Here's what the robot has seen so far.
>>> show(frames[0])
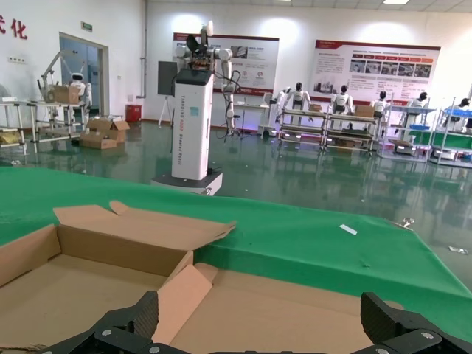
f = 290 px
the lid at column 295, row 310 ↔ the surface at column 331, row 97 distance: 647 centimeters
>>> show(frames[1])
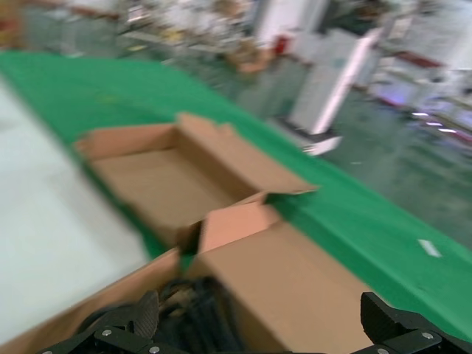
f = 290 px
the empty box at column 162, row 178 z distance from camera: 51 centimeters
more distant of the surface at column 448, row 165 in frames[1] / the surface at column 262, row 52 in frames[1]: the surface at column 262, row 52 in frames[1]
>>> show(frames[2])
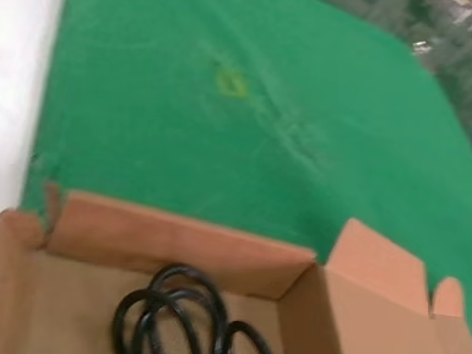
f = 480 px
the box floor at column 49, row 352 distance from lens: 26 centimeters
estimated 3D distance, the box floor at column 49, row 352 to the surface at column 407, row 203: 41 centimeters
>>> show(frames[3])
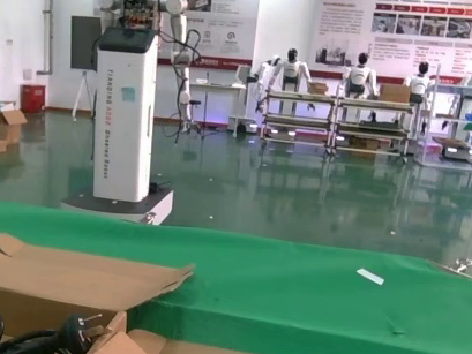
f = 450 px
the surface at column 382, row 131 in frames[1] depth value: 450 centimeters
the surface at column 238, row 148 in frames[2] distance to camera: 45 centimeters
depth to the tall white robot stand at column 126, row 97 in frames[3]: 250 centimeters
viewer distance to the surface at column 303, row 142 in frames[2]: 50 centimeters
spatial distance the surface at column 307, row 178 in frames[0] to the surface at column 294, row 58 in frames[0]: 350 centimeters
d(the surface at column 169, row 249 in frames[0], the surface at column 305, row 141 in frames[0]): 603 centimeters
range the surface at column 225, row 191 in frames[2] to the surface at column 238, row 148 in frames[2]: 6 centimeters
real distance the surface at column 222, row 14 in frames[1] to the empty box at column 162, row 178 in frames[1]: 490 centimeters
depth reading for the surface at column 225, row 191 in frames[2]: 41 centimeters
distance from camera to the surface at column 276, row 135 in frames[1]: 85 centimeters
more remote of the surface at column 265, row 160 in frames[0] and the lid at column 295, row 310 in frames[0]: the surface at column 265, row 160 in frames[0]
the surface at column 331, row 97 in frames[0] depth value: 625 centimeters
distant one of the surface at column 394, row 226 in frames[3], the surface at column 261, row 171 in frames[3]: the surface at column 261, row 171 in frames[3]
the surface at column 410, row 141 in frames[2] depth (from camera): 63 centimeters
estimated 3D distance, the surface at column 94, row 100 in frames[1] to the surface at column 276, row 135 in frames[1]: 49 centimeters
